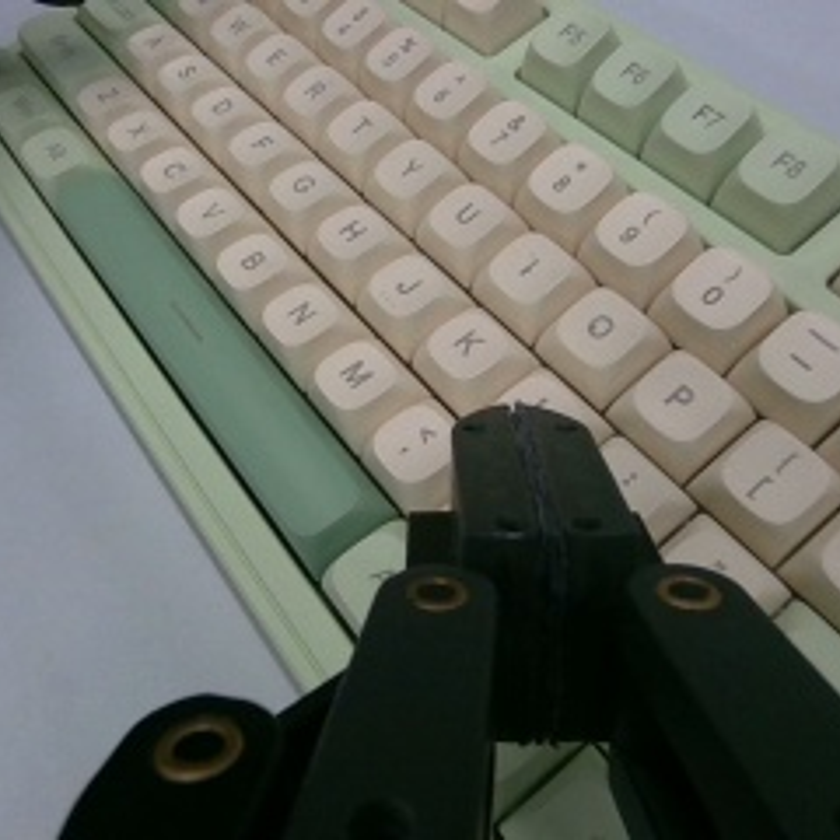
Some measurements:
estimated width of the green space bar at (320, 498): 1.8 cm
